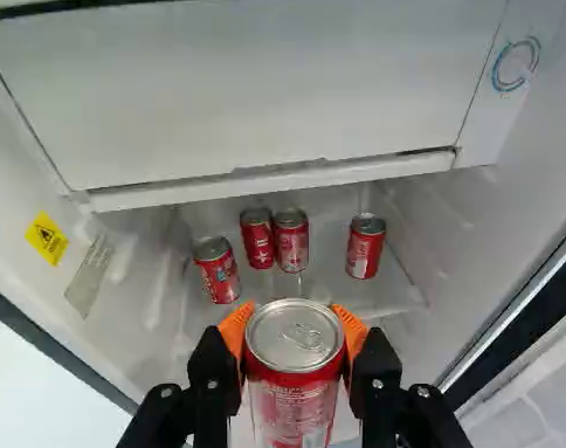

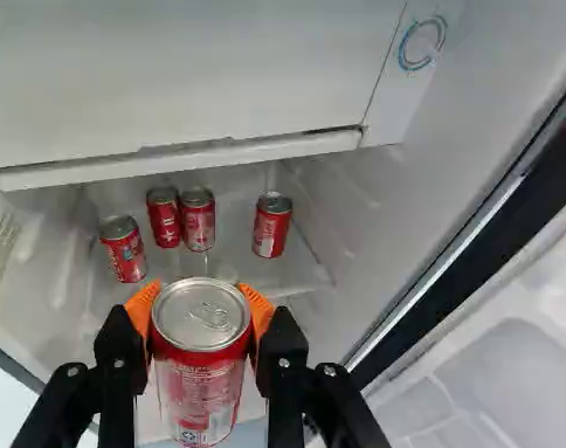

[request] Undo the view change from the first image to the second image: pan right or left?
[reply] Left
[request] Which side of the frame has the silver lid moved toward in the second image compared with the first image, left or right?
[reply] Left
